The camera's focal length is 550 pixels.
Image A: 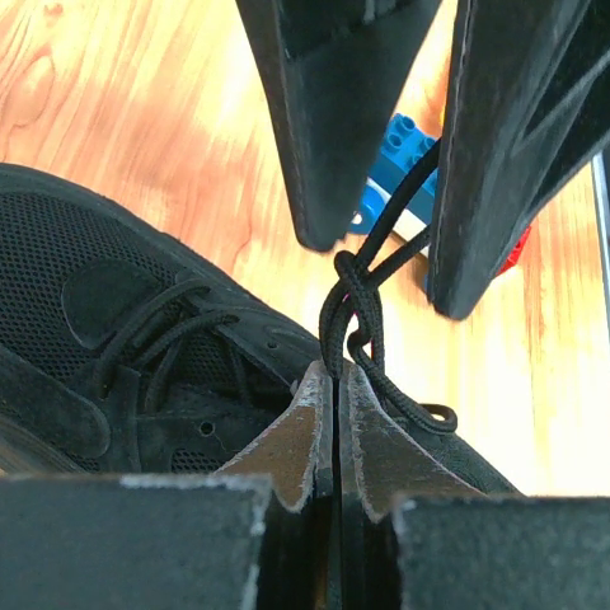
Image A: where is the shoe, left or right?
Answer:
Left
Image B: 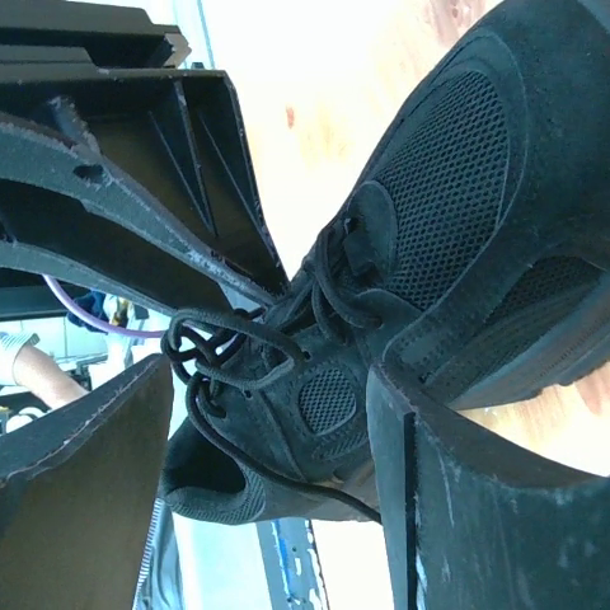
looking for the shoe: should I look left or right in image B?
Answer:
Right
